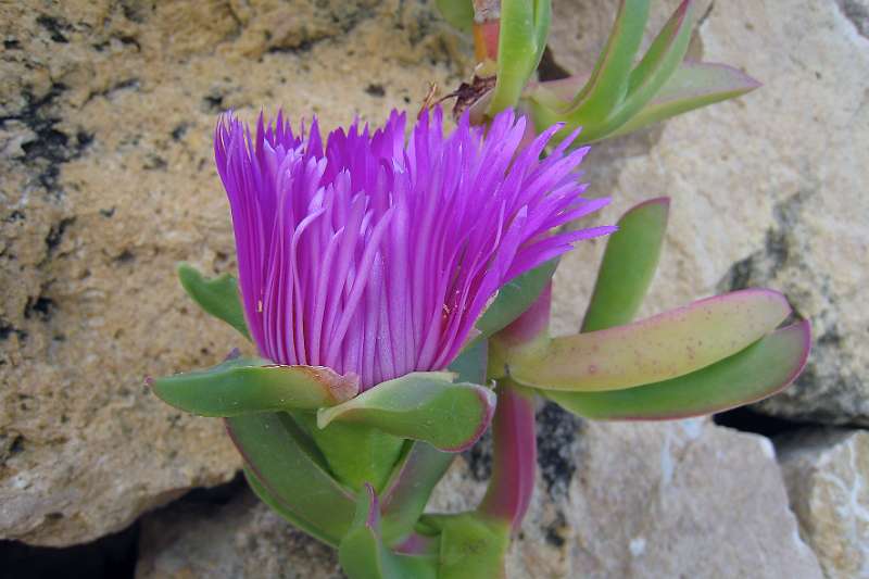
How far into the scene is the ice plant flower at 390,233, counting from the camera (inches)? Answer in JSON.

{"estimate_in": 7.6}

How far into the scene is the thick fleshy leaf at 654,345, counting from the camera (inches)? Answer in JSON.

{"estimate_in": 9.1}

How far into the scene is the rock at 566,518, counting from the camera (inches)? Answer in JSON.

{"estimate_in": 10.9}

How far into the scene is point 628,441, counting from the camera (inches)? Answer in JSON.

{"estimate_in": 11.5}

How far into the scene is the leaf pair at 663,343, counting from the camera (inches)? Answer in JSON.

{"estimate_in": 9.1}

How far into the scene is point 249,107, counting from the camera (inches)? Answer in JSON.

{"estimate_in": 10.8}

